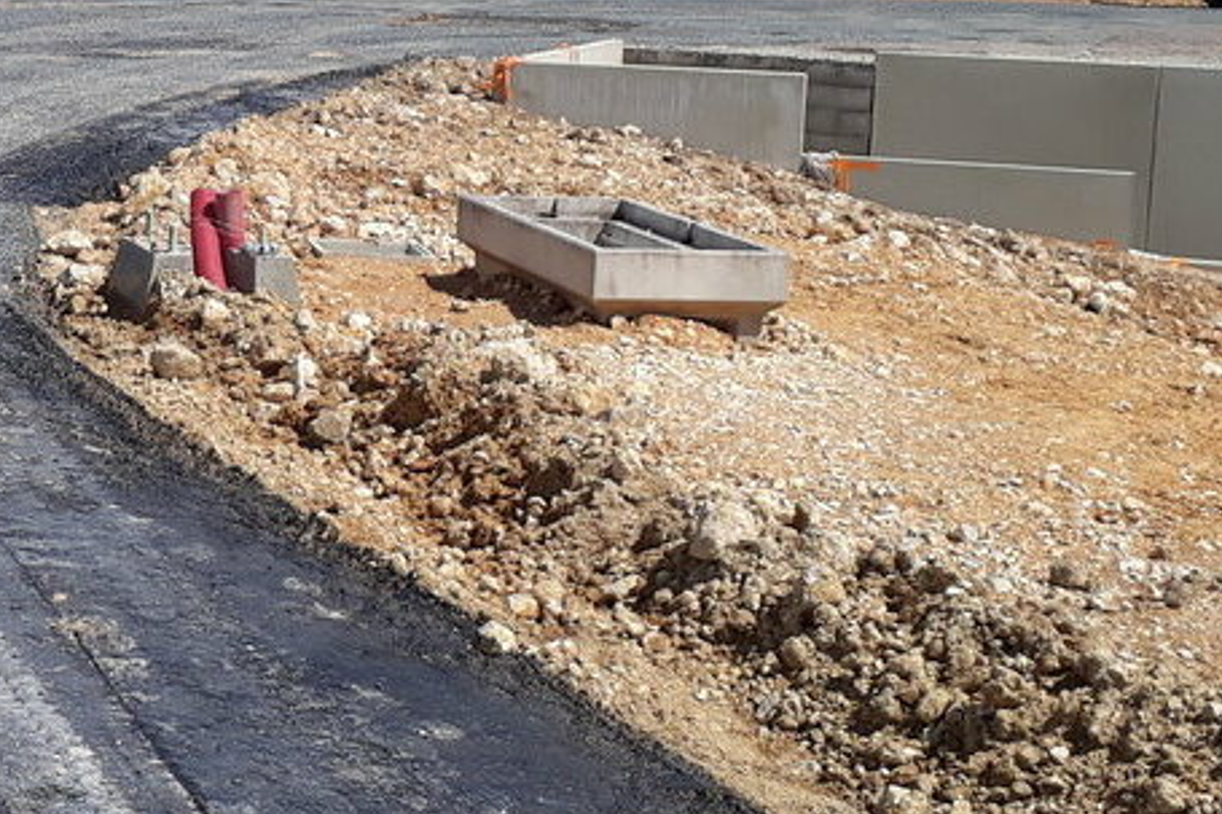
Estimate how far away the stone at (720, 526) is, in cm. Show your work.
Edge pixels: (732, 492), (732, 570)
Physical size ≈ 25.2 cm
Size in pixels = 570 - 492 = 78 px
Focal length ≈ 2250 px
Distance = focal length · physical size / size in pixels = 2250 · 25.2 / 78 = 726.9 cm
